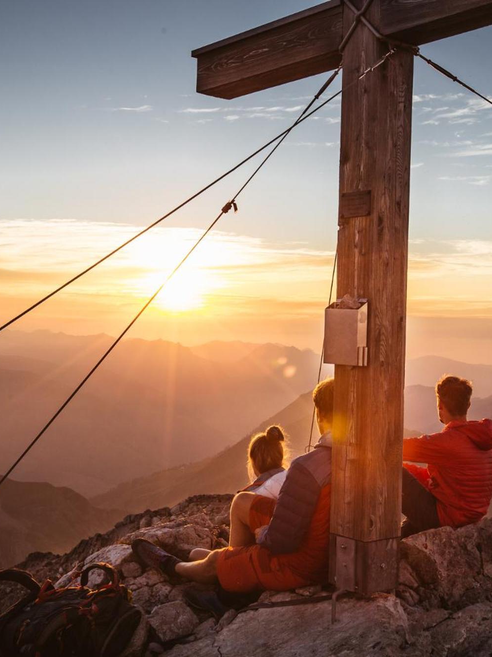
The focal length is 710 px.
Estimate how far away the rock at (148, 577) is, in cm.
678.1
